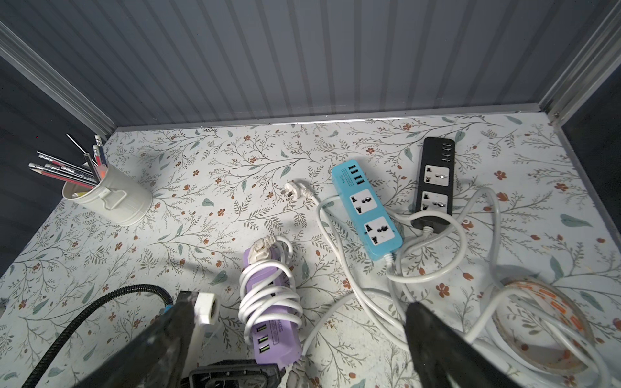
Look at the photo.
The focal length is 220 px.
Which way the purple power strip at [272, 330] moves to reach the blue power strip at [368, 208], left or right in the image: right.
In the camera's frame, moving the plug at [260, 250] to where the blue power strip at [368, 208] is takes 16.6 cm right, 5.5 cm up and 2.8 cm forward.
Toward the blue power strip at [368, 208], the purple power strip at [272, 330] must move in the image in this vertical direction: up.
